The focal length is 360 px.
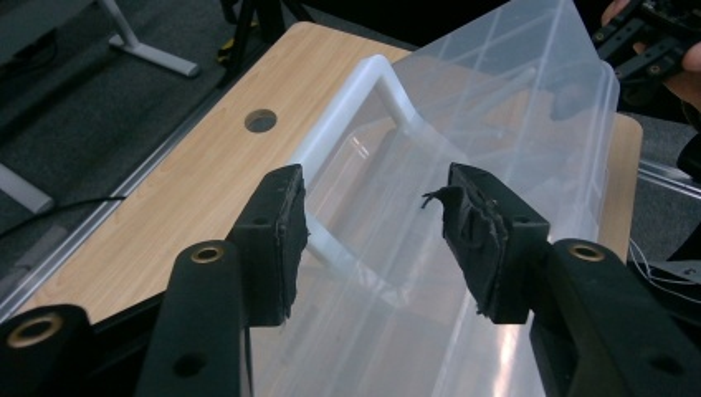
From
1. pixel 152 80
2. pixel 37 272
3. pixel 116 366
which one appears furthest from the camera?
pixel 152 80

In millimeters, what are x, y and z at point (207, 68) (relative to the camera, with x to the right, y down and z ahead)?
(-641, -583, 1600)

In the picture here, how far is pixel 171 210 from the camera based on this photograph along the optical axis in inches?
18.37

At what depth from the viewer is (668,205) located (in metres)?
1.185

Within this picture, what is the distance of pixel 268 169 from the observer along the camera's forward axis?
497 mm

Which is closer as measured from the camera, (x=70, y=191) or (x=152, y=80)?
(x=70, y=191)

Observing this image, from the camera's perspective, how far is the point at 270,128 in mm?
542

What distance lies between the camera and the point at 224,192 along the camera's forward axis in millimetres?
479

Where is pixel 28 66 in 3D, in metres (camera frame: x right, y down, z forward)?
(-1.462, -0.600, 1.621)

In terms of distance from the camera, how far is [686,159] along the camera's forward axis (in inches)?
18.09

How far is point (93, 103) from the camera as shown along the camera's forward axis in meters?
1.501

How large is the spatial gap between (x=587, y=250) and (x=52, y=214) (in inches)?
62.29

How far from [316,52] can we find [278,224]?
1.997 ft

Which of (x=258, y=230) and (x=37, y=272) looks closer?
(x=258, y=230)

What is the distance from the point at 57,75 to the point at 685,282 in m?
2.179

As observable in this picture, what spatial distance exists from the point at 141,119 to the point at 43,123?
0.394m

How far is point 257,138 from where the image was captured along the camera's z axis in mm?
529
